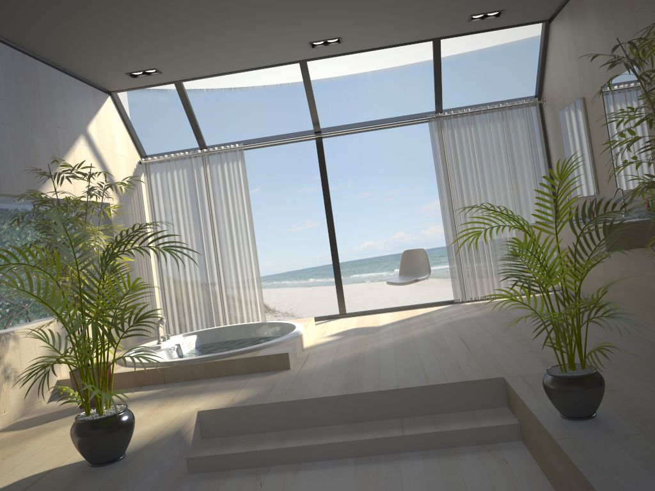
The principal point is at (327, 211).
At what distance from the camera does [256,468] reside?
311cm

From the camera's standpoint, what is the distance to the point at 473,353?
3918mm

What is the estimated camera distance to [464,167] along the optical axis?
20.2 feet

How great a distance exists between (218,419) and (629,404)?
223 centimetres

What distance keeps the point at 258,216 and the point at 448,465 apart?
45.5 ft

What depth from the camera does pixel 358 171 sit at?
1668cm

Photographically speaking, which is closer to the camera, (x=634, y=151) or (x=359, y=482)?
(x=359, y=482)

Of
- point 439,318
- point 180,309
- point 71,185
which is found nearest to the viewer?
point 71,185

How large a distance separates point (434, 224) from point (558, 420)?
14.0m

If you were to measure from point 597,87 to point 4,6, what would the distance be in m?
4.51

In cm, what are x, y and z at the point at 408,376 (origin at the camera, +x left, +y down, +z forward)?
(-51, 104, 356)

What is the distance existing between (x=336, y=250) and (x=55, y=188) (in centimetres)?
316

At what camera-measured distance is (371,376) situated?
3679 millimetres

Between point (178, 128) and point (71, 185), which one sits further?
point (178, 128)

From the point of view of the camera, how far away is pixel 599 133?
4784mm

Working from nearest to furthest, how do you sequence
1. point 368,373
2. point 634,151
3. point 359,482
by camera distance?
point 359,482 < point 368,373 < point 634,151

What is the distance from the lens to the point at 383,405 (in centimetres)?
333

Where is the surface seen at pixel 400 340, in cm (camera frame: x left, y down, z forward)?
(-61, 107, 470)

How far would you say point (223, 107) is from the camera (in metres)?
16.3

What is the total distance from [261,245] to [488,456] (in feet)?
45.1

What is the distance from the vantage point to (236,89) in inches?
649

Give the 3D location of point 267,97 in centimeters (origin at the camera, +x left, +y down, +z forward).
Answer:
(178, -336, 1667)

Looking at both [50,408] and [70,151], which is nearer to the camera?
[50,408]
